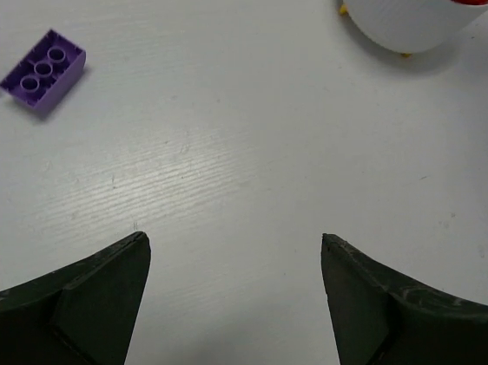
Picture the camera frozen in place: which way must the purple lego seen at (50, 68) move to reach the horizontal centre of the image? right
Seen in the photo, is the round white divided bowl seen at (407, 22) positioned left or right of the purple lego seen at (50, 68)? right
